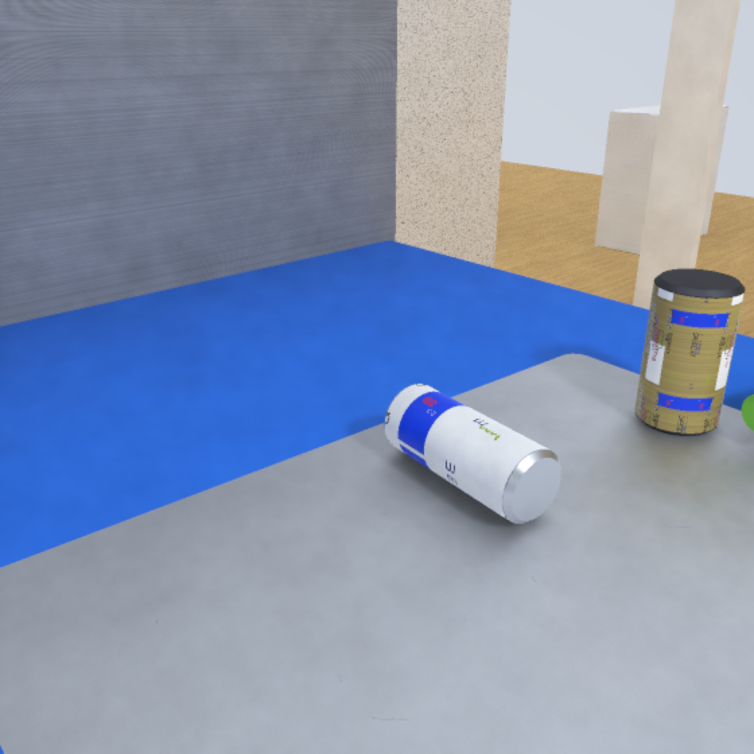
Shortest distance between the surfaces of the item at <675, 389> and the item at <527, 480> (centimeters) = 14.7
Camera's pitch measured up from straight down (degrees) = 66
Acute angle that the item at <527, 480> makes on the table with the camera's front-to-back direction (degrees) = 36
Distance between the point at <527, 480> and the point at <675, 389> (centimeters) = 18.8
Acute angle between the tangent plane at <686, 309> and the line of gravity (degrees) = 0
